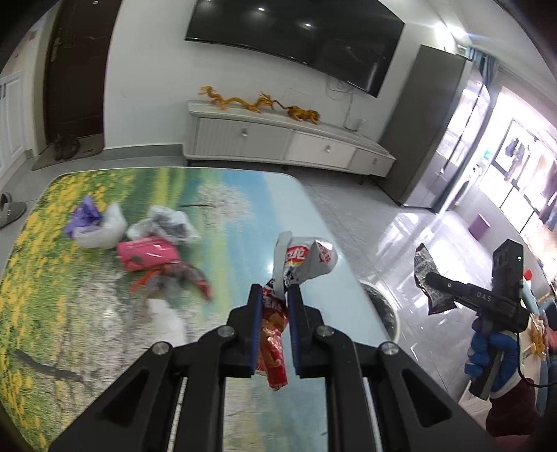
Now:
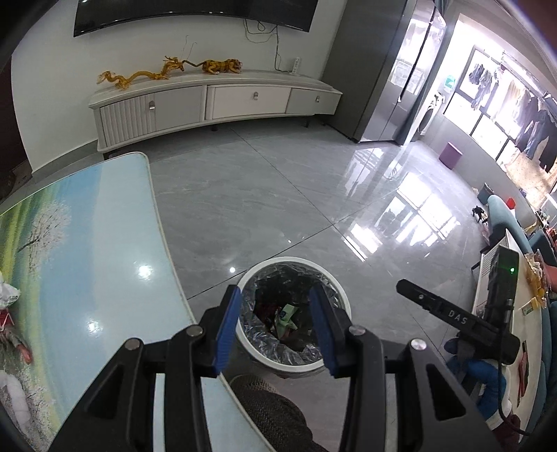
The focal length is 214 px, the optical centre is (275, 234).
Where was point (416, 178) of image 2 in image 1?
[446, 245]
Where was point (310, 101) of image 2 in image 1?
[368, 162]
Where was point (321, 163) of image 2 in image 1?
[371, 220]
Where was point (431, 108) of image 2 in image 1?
[468, 180]
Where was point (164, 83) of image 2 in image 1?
[258, 116]
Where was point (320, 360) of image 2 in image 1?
hidden
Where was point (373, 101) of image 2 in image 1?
[421, 170]
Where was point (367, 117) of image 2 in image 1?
[413, 184]
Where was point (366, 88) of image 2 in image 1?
[416, 157]
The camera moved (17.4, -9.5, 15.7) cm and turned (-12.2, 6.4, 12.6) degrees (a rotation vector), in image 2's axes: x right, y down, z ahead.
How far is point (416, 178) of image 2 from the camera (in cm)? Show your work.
Same point in image 1: (446, 245)
Lens distortion: too large to triangulate
Estimated depth: about 164.8 cm
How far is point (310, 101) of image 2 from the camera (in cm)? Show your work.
Same point in image 1: (368, 162)
Lens distortion: too large to triangulate
Estimated depth: about 139.1 cm
